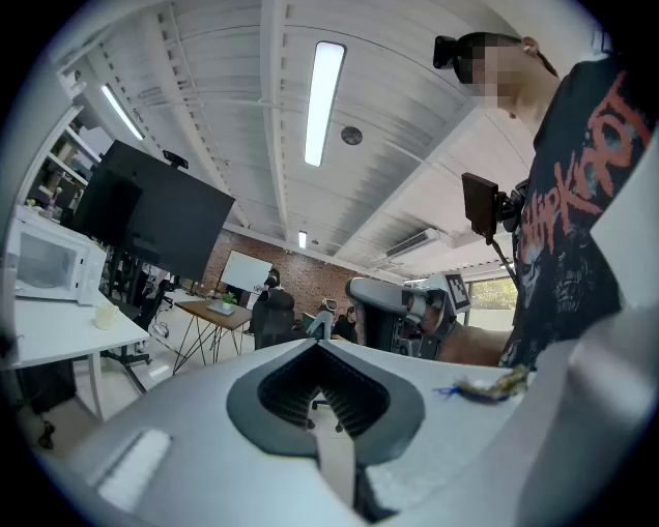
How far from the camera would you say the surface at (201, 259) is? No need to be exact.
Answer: It's 99cm away.
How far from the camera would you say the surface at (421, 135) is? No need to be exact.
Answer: It's 119cm away.
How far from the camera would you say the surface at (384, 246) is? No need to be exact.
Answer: It's 386cm away.
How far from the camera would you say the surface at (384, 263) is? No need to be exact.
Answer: It's 434cm away.
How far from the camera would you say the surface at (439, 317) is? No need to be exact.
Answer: It's 17cm away.
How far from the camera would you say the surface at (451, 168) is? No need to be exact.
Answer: It's 140cm away.
